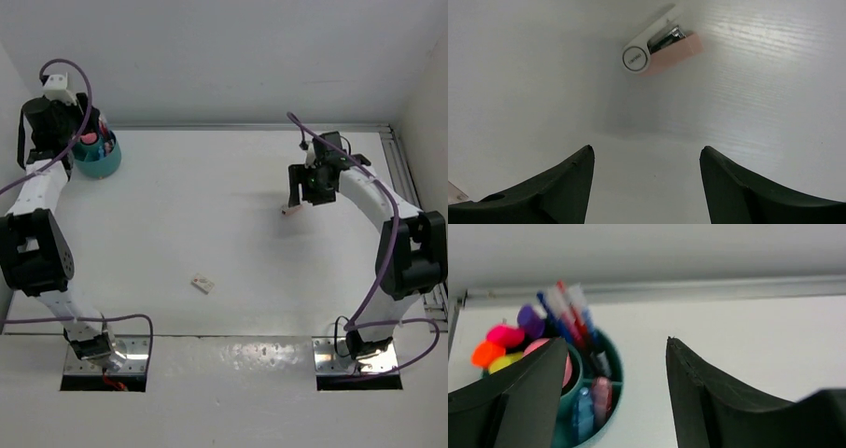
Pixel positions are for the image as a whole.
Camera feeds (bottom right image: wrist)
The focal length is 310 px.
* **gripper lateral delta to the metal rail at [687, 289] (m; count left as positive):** -0.11
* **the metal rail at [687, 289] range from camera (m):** 0.53
